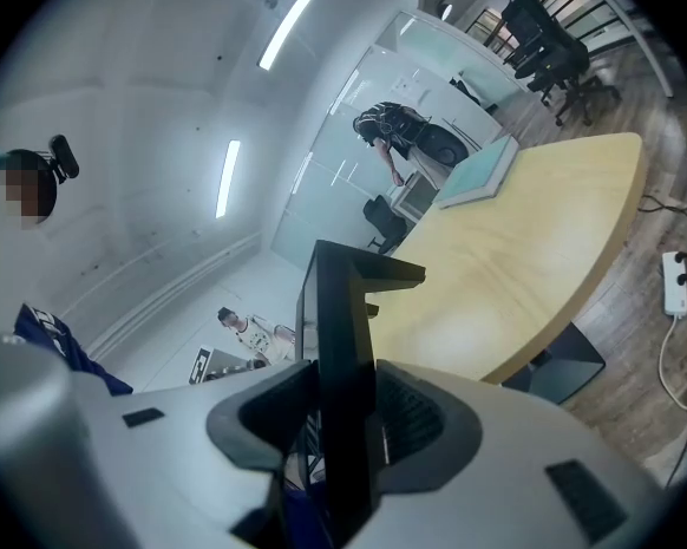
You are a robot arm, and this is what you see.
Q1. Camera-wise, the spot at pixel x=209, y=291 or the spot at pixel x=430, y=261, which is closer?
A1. The spot at pixel x=430, y=261.

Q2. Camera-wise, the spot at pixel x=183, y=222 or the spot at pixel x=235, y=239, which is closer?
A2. The spot at pixel x=183, y=222.

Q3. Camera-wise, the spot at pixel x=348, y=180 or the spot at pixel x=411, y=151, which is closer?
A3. The spot at pixel x=411, y=151.

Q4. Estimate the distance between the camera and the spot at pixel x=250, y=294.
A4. Around 3.17 m.

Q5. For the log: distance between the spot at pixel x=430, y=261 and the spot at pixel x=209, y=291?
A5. Around 3.62 m.

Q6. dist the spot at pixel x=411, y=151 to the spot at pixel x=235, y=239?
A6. Around 3.54 m.

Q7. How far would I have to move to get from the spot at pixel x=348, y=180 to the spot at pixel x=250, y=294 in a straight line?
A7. Around 2.73 m.

